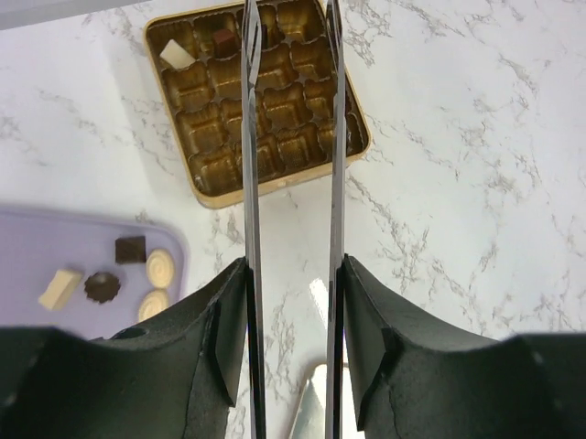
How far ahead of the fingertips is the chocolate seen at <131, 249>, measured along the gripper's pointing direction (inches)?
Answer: 4.6 in
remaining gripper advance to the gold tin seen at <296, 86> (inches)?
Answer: 9.9 in
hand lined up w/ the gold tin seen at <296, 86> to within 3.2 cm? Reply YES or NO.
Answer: NO
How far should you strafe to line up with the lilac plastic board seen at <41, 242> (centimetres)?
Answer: 24.4 cm left
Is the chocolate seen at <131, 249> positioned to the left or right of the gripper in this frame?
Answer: left
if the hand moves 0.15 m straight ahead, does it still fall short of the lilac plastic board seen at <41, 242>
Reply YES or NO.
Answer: NO
